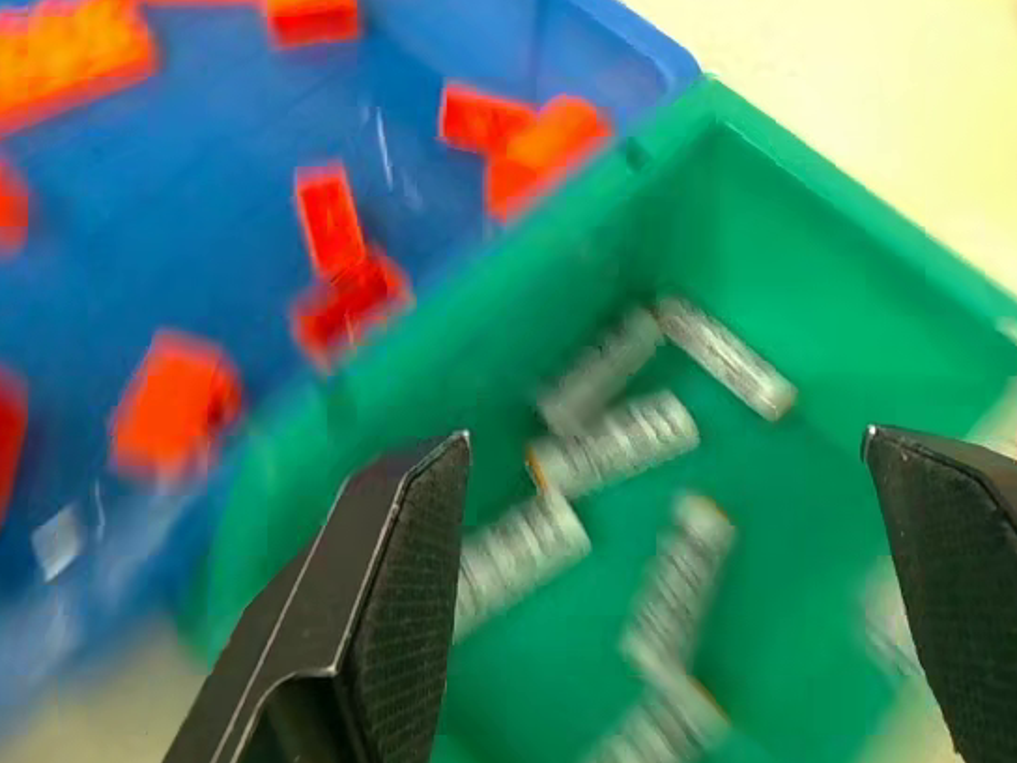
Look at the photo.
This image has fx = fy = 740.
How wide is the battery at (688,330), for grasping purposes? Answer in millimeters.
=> 14
